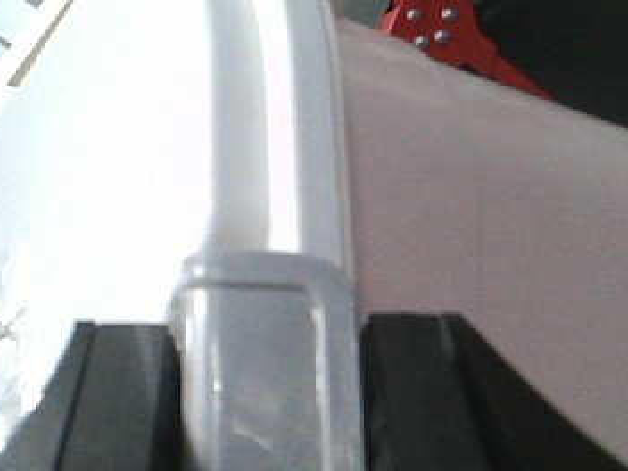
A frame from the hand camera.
> Find the depth of the surface at x=288, y=104.
I'd say 4.4 in.
> Find the depth of the surface at x=388, y=102.
I'd say 4.9 in.
> Find the depth of the surface at x=49, y=143.
I'd say 7.5 in.
> Find the depth of the surface at x=311, y=159.
I'd say 4.3 in.
> Find the depth of the surface at x=304, y=414.
I'd say 3.9 in.
> Find the depth of the surface at x=127, y=254.
I'd say 4.9 in.
> Compute the depth of the surface at x=593, y=154 in camera coordinates.
5.7 in.
